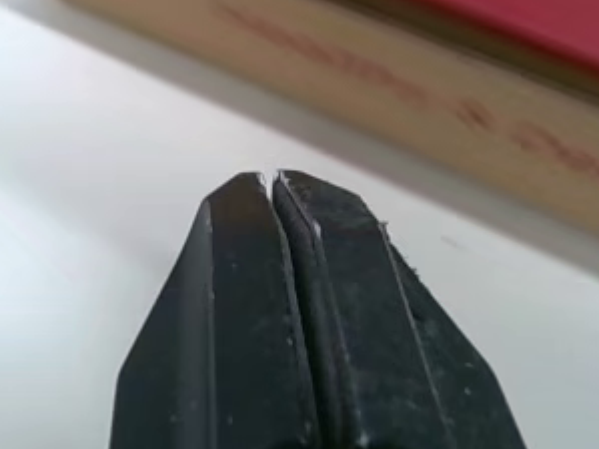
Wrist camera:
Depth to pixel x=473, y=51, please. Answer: The camera is 11.2 centimetres from pixel x=473, y=51.
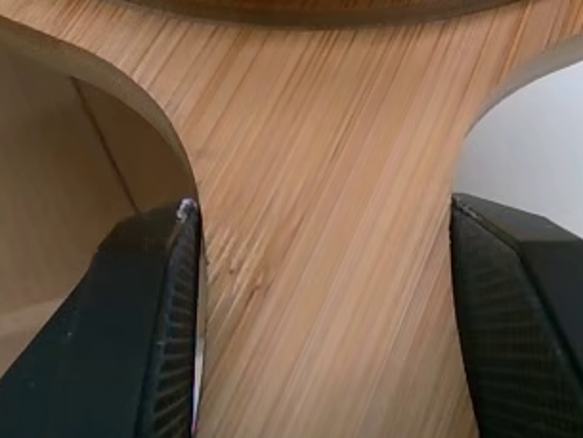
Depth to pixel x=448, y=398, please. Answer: The camera is 8.9 centimetres from pixel x=448, y=398.
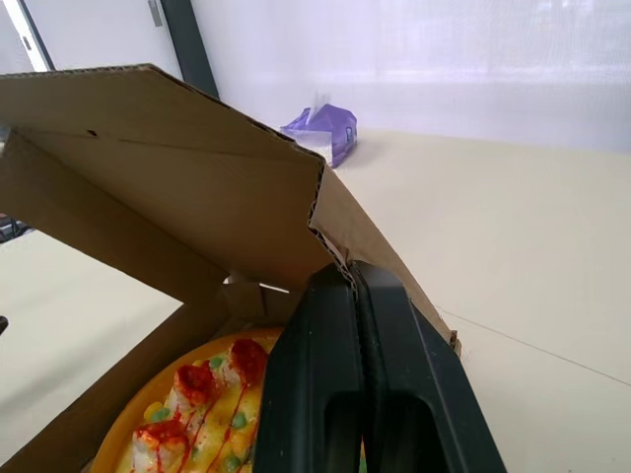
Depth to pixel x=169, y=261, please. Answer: The camera is 27.6 centimetres from pixel x=169, y=261.
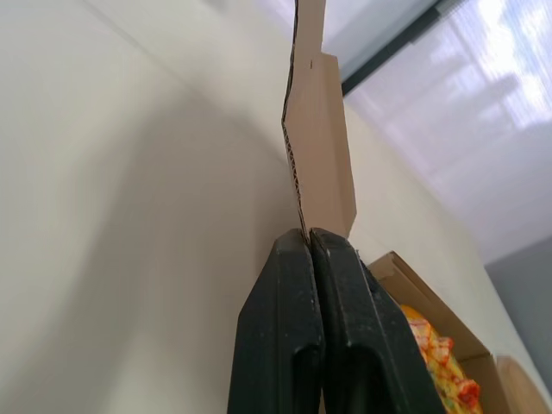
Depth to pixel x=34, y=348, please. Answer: The camera is 12.0 centimetres from pixel x=34, y=348.
